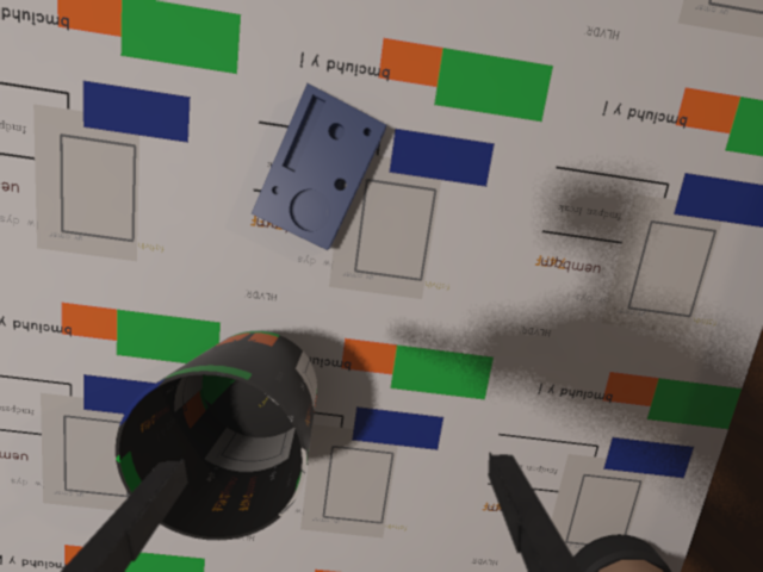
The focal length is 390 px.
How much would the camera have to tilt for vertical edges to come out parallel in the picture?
79 deg
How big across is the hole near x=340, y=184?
0.9 centimeters
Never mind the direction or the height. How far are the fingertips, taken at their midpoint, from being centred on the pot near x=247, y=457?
10.2 centimeters
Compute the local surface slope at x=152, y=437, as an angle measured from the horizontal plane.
86 deg
